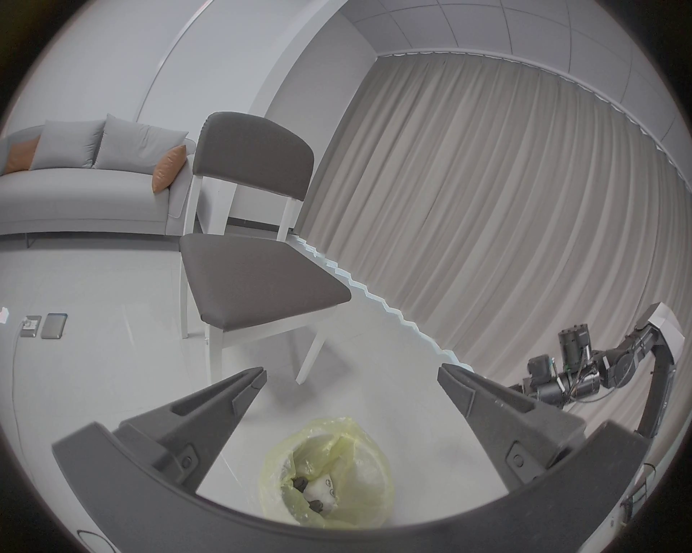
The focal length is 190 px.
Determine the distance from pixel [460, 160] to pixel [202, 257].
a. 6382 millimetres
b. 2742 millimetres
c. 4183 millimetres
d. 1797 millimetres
d
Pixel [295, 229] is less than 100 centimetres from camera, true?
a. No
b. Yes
a
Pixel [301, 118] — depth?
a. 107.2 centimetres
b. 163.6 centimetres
b
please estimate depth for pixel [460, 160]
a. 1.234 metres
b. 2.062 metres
a
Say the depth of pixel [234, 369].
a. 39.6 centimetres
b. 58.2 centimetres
b
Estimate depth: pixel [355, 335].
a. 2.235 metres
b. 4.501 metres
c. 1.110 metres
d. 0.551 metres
c
